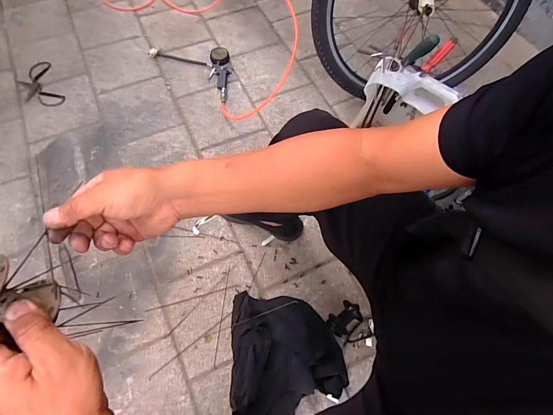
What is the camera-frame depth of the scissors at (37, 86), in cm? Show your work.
Edge pixels: (37, 62), (55, 106)
Real size parallel to the image plane ~ 17.3 cm
Size in the image = sqrt((55 - 37)**2 + (106 - 62)**2) = 48 px
Focal length ~ 350 px
Depth = focal length * real size / size in the image = 350 * 17.3 / 48 = 126.1 cm
